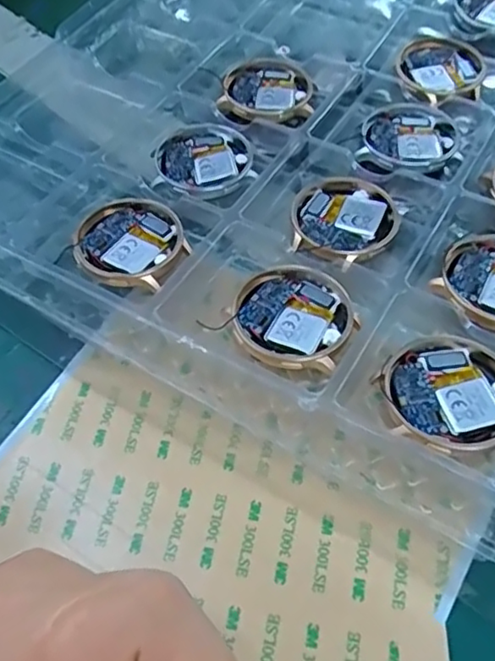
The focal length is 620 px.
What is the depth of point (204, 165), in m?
0.281
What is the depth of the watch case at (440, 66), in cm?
31.3
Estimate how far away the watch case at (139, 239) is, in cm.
25.4
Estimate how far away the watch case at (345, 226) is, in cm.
25.9
